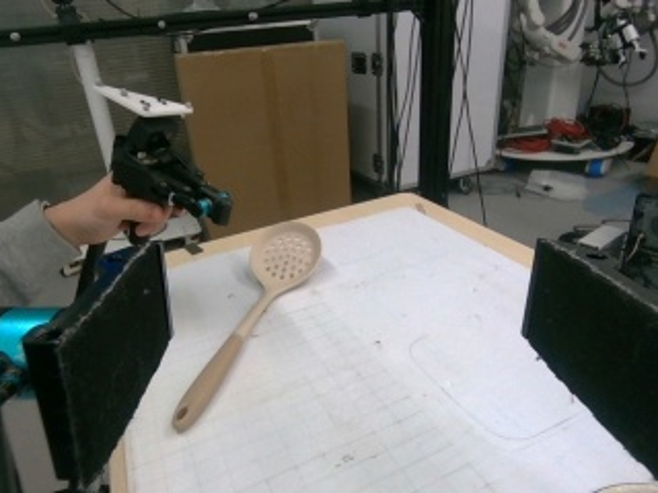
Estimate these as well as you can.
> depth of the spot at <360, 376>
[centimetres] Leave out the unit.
43.2
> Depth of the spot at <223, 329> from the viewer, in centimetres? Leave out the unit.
51.4
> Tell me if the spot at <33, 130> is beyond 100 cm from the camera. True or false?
True.
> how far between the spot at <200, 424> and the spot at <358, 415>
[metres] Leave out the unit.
0.140
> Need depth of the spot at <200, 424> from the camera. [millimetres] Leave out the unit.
389
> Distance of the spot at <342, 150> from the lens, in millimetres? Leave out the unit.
2323
